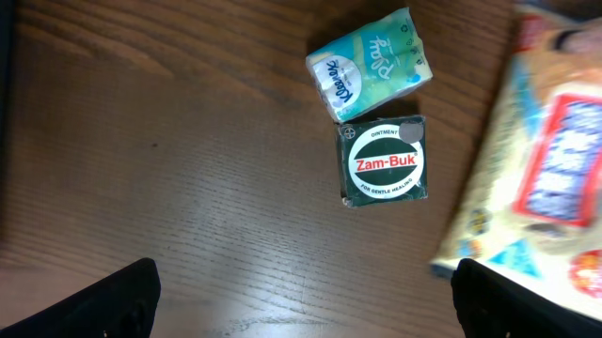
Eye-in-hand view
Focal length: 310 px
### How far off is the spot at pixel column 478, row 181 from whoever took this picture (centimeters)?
25.4 cm

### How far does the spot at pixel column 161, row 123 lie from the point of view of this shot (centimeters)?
23.6 cm

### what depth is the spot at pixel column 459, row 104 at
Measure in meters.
0.242 m

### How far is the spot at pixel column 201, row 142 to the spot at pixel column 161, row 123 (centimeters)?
3.4 cm

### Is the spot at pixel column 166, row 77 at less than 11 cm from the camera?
no

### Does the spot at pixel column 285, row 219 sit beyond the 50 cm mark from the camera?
no

